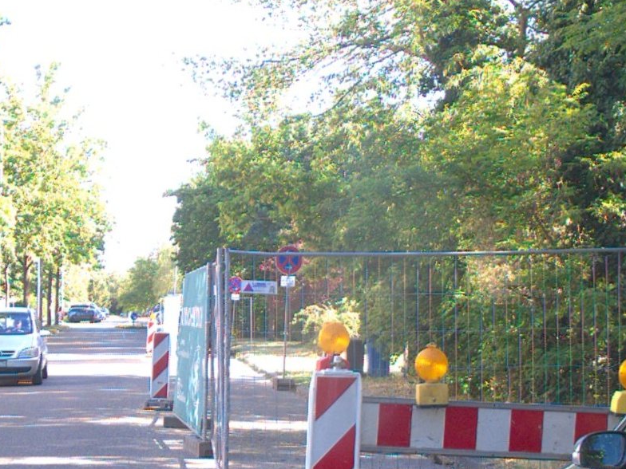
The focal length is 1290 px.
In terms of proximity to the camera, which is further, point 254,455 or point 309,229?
point 309,229

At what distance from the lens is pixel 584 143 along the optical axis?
53.9 feet

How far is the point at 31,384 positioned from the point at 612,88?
583 inches

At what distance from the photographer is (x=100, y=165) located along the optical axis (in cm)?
7741

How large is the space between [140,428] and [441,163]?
16.5 ft

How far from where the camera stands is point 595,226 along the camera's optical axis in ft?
54.4

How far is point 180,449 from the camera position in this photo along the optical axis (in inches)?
559

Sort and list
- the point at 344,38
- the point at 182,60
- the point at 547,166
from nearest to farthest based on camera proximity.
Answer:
the point at 547,166, the point at 344,38, the point at 182,60

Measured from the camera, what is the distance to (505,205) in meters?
16.2

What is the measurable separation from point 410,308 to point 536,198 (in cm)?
687

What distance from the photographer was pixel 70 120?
76.1 metres

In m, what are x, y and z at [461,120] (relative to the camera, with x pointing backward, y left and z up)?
(-18.78, -2.10, 1.54)

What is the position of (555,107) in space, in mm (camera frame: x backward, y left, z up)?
(-15104, -2733, 1370)

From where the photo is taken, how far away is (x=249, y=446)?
15017 millimetres

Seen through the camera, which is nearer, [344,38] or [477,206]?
[477,206]

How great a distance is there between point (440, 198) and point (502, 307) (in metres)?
2.10

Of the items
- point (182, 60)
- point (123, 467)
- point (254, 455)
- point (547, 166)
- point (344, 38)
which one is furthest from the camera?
point (182, 60)

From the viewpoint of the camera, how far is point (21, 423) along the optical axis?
17.3 meters

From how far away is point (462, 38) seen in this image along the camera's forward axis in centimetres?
2131

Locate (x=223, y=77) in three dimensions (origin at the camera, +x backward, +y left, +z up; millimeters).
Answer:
(-26047, 1798, 3004)

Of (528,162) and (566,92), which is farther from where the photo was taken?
(566,92)

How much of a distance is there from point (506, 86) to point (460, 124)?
98 centimetres

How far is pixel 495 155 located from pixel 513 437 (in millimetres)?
9398
